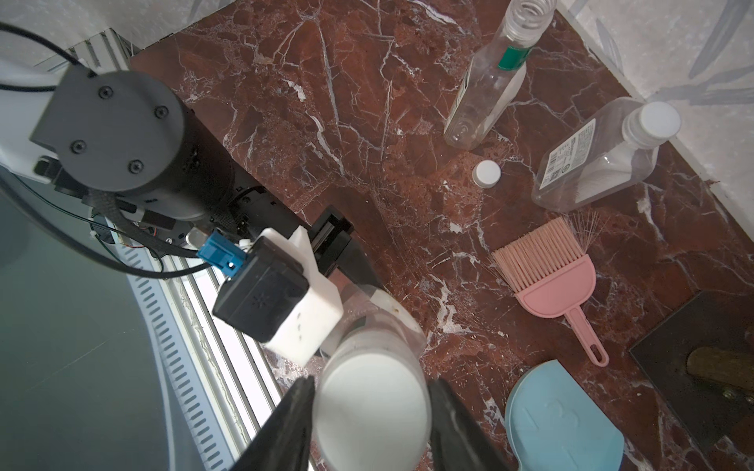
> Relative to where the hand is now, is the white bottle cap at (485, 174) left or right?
right
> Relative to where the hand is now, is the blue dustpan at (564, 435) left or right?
right
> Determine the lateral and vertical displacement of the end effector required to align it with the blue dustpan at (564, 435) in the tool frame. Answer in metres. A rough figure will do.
right: 0.26 metres and down: 0.30 metres
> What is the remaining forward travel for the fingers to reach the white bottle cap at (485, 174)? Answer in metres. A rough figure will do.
0.35 metres
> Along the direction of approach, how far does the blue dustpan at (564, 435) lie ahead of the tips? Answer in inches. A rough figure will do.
6 inches
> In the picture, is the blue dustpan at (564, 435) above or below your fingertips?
below
